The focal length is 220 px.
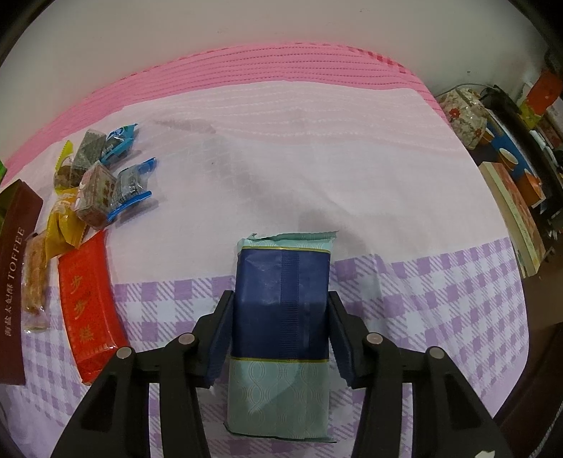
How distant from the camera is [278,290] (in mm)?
108

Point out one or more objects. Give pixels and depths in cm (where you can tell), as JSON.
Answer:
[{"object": "checked tablecloth", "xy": [425, 291], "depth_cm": 13.0}, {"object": "yellow pack", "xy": [63, 226]}, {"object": "side shelf", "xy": [514, 198]}, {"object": "red pack", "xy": [88, 305]}]

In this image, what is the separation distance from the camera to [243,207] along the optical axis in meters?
0.15

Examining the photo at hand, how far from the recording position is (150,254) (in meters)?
0.13

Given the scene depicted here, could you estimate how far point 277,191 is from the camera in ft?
0.52

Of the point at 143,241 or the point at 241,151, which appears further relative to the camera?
the point at 241,151

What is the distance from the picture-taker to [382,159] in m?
0.18

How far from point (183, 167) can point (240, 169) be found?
5.0cm

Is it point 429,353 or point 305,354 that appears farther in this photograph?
point 305,354

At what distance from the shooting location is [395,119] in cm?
22.0

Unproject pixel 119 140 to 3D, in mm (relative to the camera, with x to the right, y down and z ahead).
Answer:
(-157, -89, 161)

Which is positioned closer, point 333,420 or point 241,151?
point 333,420

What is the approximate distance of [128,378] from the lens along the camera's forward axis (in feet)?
0.16

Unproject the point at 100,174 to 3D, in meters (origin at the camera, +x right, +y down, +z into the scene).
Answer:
(-0.149, -0.047, 0.133)

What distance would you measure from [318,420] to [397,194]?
0.565 ft

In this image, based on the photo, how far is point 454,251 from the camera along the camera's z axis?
0.479 ft

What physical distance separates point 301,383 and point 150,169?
0.20m

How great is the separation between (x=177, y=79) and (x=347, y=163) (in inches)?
11.09
